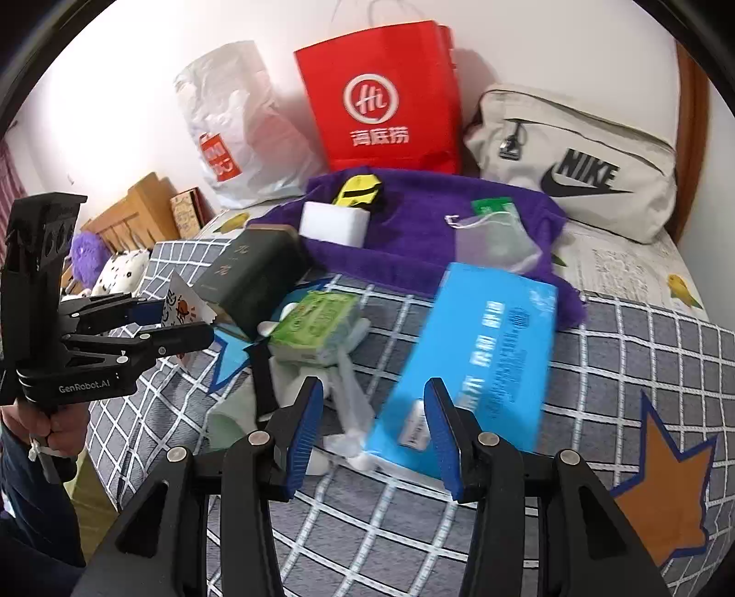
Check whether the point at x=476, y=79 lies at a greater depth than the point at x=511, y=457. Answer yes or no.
Yes

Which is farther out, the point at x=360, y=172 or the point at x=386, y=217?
The point at x=360, y=172

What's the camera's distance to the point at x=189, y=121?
33.8 cm

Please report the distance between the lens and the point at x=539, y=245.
24.8 cm

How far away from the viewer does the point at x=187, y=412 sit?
22.4 cm

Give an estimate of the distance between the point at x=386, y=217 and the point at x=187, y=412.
33.4 cm

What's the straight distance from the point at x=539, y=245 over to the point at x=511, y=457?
24.9 cm

